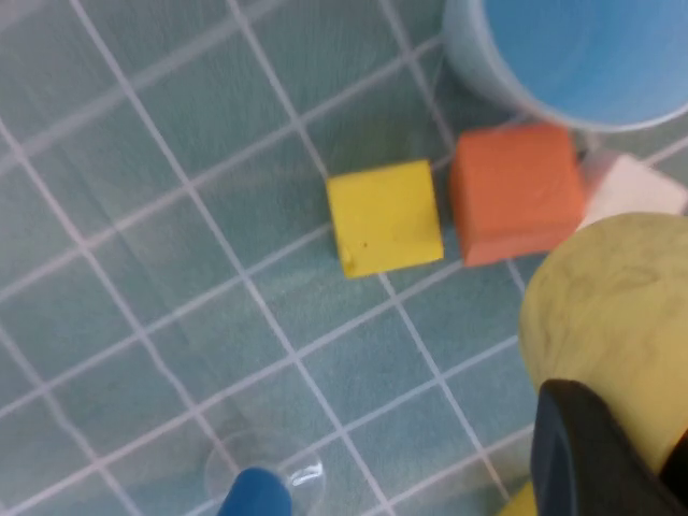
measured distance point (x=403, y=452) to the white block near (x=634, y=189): 5.6 in
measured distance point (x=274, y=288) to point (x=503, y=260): 3.7 in
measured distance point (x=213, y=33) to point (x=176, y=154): 1.9 in
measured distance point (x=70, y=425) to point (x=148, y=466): 1.5 in
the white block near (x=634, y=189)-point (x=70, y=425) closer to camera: the white block near (x=634, y=189)
